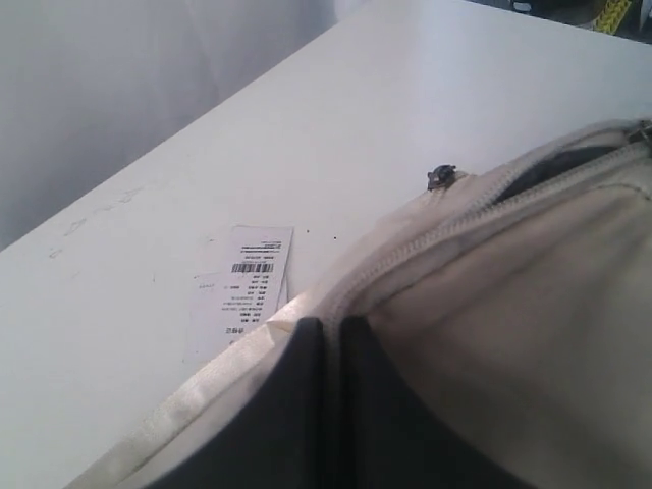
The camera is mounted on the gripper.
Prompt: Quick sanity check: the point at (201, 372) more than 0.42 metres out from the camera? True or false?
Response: False.

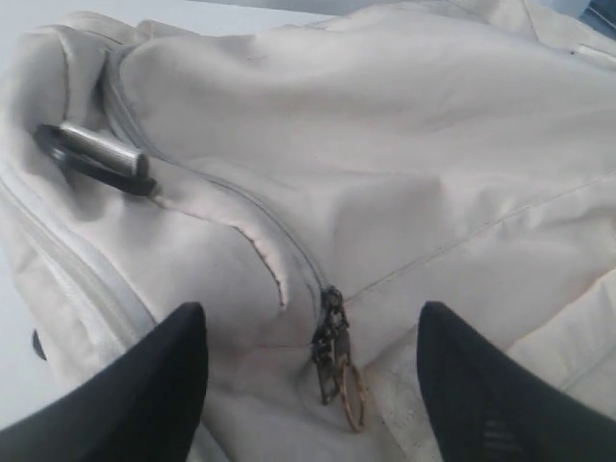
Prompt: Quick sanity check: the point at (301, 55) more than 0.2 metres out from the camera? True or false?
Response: True.

